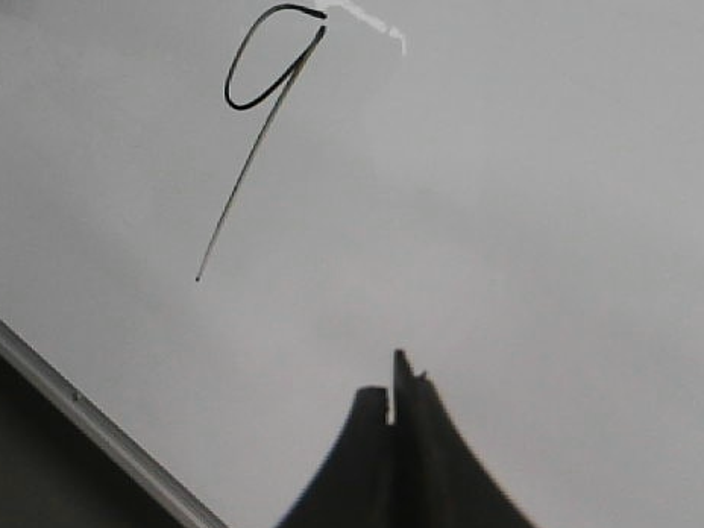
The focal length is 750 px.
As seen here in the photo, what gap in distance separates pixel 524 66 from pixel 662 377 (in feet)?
0.508

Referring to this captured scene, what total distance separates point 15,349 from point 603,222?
1.255 ft

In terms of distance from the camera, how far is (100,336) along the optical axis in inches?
18.60

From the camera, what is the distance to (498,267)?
0.354 m

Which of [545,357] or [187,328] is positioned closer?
[545,357]

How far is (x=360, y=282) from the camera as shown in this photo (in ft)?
1.276

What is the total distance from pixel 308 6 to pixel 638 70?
0.178 metres

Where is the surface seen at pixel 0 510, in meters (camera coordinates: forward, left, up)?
(1.060, 0.476, -0.334)

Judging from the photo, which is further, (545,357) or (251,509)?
(251,509)

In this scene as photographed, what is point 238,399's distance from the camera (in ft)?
1.390

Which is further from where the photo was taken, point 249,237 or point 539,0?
point 249,237

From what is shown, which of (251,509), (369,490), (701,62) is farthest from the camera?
(251,509)

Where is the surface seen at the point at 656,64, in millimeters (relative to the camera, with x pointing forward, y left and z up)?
(322, -134, 88)

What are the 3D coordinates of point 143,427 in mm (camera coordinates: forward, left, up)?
(457, 124, -97)

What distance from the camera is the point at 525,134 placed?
34.9 cm

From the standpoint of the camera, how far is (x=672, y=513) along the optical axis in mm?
316

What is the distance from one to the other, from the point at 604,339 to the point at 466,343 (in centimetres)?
6.5

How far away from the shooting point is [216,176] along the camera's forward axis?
432 mm

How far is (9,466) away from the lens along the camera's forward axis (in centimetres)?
109.1

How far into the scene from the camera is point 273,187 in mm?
415

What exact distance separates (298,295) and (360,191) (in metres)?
0.066

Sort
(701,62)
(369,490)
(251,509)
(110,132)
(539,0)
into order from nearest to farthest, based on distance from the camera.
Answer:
(369,490), (701,62), (539,0), (251,509), (110,132)

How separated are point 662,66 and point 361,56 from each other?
15.0cm
